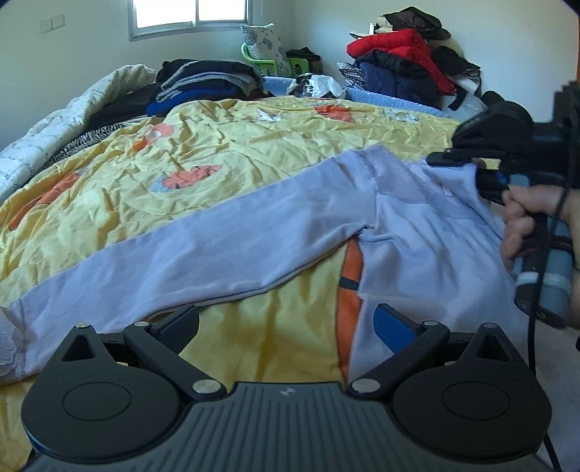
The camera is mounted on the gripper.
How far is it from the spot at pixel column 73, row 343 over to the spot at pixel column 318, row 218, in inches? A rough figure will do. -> I get 8 in.
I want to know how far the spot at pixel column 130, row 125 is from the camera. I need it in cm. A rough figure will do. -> Around 62 cm.
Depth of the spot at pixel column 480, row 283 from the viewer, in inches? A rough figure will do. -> Somewhere near 7 in.
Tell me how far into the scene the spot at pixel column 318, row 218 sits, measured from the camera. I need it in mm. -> Around 244 mm.
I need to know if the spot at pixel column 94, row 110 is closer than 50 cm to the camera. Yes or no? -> no
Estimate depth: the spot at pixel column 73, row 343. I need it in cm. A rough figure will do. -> Depth: 7 cm.
